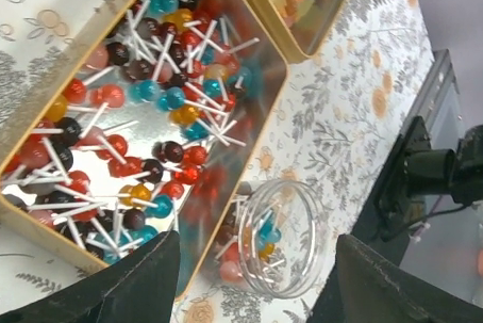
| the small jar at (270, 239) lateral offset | Right: 9 mm. |
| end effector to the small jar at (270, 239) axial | 99 mm. |
